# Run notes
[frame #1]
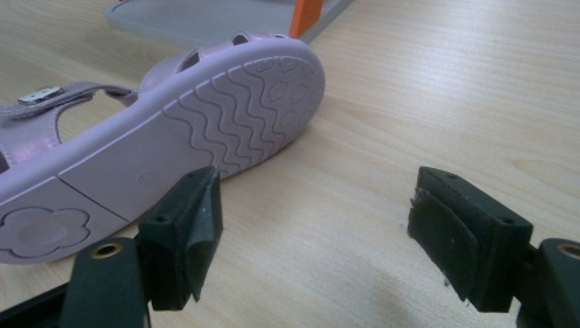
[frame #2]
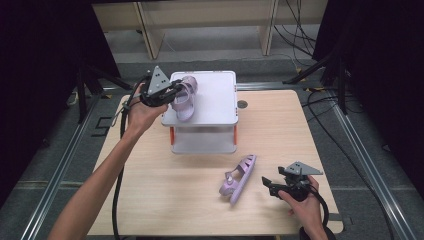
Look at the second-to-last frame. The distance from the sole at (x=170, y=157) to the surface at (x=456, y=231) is 4.5 inches.
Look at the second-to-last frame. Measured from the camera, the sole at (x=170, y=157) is 5.3 inches away.
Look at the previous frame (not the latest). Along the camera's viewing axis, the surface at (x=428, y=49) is 8.6 inches out.
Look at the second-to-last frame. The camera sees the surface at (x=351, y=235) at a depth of 5.4 inches.
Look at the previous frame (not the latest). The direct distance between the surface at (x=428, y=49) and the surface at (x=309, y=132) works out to 4.6 inches.
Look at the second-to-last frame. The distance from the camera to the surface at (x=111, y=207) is 5.4 inches.
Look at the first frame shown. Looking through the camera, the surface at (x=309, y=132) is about 7.2 inches away.
